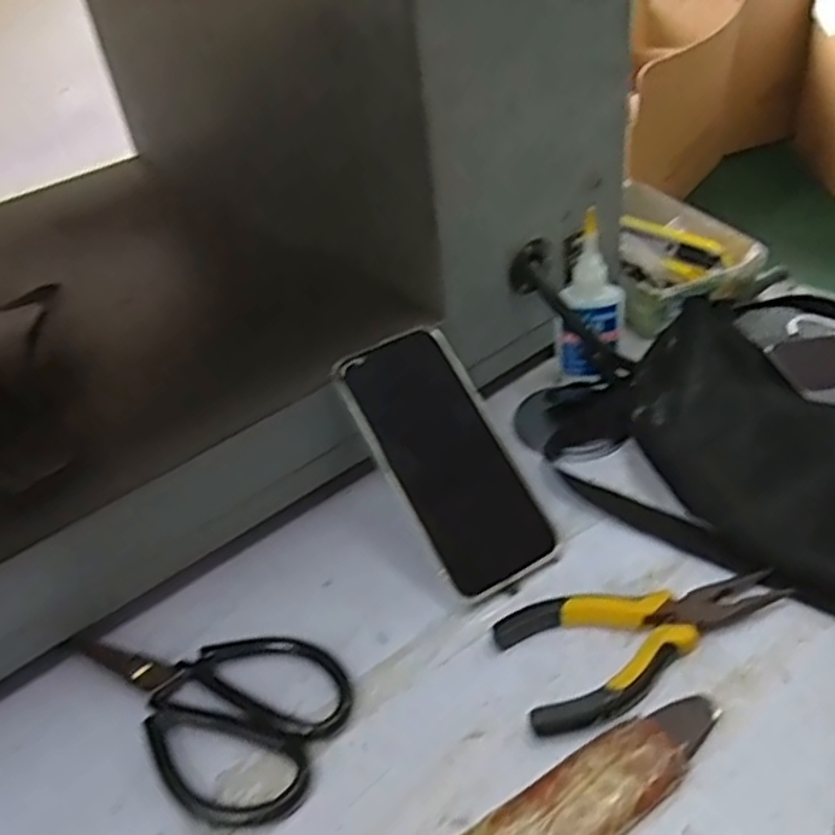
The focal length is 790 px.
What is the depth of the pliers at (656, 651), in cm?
41.4
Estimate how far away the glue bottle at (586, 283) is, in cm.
56.1
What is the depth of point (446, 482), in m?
0.47
